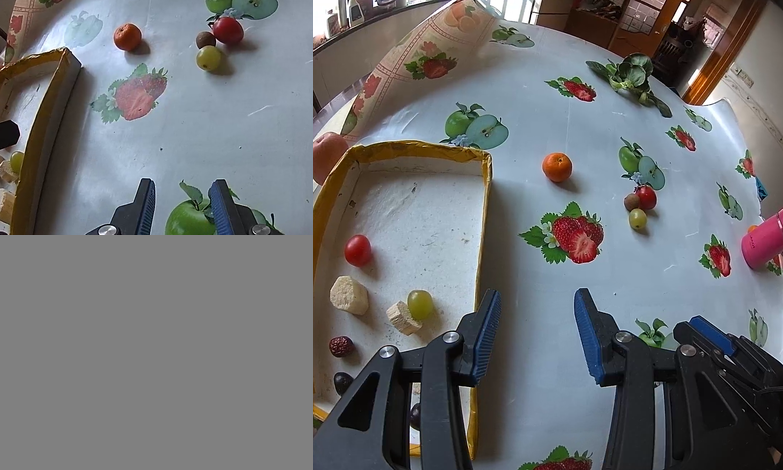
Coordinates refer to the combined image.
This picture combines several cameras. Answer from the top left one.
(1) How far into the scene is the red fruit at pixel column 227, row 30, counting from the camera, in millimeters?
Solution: 224 millimeters
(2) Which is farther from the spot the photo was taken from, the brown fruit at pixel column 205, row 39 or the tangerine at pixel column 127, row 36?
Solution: the tangerine
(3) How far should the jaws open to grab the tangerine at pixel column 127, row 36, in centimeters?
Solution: 3.5 centimeters
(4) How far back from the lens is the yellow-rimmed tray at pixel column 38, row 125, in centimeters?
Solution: 22.9 centimeters
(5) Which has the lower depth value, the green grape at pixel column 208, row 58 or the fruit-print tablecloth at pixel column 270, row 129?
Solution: the fruit-print tablecloth
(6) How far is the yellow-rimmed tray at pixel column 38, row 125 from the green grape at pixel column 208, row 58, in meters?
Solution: 0.194 meters
